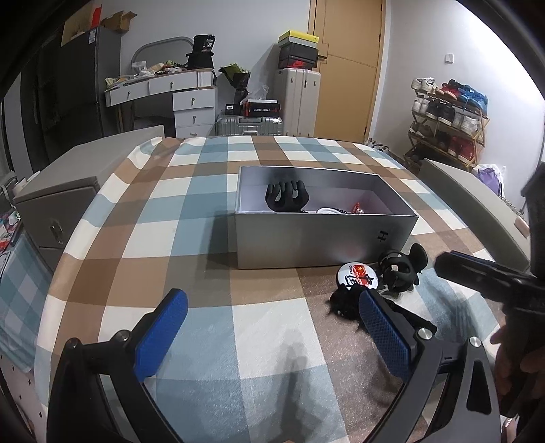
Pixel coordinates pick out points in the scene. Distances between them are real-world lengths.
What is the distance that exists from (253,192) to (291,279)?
0.116 m

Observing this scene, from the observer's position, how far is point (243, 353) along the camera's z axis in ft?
0.448

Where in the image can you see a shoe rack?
(449, 119)

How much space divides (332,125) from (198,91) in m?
1.509

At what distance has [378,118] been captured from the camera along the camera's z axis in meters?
2.035

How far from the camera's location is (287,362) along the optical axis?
0.133m

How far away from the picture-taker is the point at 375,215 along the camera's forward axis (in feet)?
0.559

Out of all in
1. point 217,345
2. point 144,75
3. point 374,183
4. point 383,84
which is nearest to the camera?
point 217,345

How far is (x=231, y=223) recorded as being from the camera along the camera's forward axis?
0.250 metres

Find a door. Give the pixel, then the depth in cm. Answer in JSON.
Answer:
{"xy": [347, 68], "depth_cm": 164.2}

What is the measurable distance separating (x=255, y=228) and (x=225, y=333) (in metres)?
0.087

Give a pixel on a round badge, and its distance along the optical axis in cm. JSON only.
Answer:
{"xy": [358, 274], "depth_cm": 19.3}

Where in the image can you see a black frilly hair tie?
(344, 303)

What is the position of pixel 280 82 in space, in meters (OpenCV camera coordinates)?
(0.062, -1.276, 1.445)

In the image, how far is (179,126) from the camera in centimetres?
142.0

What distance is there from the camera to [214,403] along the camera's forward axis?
0.340ft

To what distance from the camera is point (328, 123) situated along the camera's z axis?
207.7cm

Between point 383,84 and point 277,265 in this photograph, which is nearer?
point 277,265

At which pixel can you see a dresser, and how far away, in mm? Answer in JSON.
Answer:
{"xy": [177, 99], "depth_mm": 1252}

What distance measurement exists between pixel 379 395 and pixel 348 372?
0.034 metres

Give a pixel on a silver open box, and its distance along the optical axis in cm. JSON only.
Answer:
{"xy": [324, 238], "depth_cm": 18.2}

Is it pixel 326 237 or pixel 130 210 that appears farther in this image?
pixel 130 210

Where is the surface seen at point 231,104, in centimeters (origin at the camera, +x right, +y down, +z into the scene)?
(-31.8, -97.8, 136.5)
